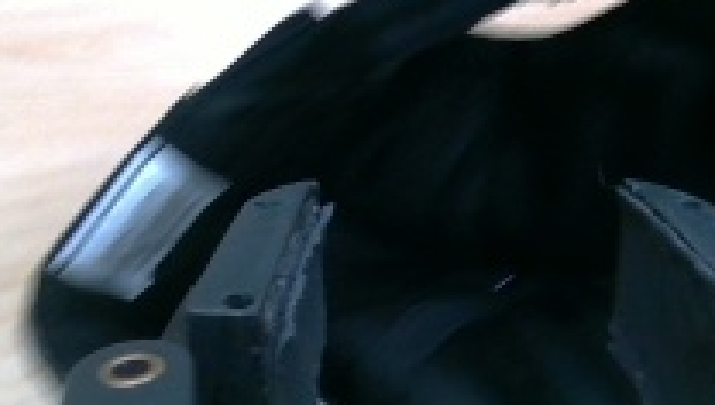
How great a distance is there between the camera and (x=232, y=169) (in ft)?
0.522

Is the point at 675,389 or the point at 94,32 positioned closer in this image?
the point at 675,389

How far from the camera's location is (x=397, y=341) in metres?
0.200

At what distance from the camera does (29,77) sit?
27.4cm

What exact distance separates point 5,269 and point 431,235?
0.124 metres

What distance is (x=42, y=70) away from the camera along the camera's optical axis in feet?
0.910

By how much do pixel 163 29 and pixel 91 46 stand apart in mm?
30

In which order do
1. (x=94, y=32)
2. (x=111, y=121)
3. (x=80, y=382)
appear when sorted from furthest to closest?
(x=94, y=32), (x=111, y=121), (x=80, y=382)

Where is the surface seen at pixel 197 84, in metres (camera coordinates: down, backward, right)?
(-0.045, -0.287, -0.060)

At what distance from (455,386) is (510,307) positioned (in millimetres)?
30

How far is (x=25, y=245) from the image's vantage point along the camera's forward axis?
8.95 inches

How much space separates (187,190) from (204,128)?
13 mm

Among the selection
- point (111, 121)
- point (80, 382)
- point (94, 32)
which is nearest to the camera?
point (80, 382)

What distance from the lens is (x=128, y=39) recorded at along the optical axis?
0.297 meters

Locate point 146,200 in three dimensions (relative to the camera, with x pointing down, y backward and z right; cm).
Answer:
(0.0, -15.1, -4.2)

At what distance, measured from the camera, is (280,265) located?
0.084 m

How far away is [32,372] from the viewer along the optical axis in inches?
7.94

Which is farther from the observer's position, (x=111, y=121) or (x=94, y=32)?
(x=94, y=32)

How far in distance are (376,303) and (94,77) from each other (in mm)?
147

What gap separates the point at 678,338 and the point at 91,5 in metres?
0.282

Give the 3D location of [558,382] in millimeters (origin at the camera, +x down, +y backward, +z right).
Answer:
(47, -194, 53)

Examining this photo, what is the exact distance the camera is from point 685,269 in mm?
83
